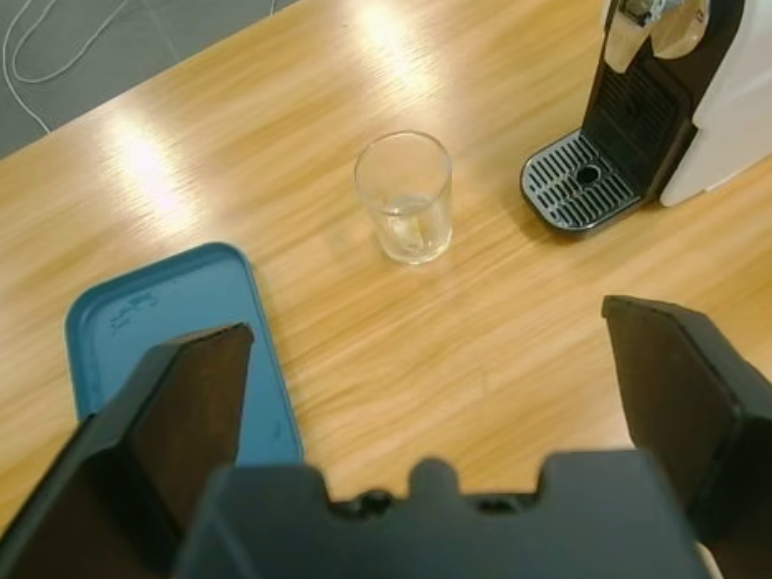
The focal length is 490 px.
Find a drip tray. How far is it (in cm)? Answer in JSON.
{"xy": [573, 188], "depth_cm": 40.1}
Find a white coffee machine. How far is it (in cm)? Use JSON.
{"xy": [741, 38], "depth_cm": 25.1}
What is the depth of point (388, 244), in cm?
40.9
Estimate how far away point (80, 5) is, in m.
1.670
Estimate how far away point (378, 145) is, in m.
0.365
